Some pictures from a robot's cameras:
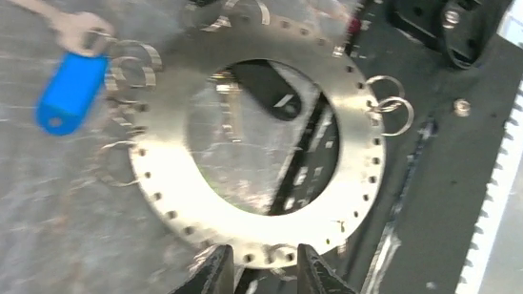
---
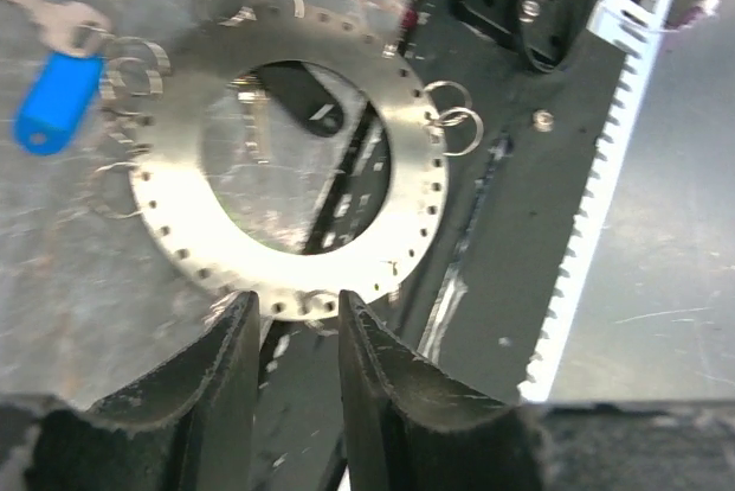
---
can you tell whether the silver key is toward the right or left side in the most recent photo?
left
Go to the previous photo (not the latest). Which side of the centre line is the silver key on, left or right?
left
